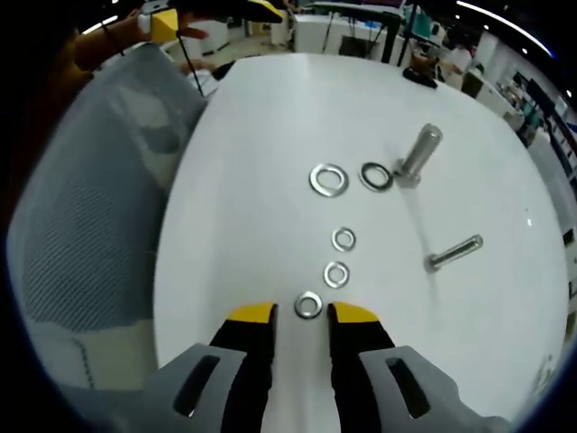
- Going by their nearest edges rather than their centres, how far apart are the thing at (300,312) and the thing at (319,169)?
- around 0.079 m
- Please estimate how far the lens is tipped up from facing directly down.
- around 27 deg
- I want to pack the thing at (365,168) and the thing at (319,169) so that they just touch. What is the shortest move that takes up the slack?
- around 0.013 m
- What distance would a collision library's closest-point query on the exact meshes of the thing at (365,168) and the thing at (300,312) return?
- around 0.103 m
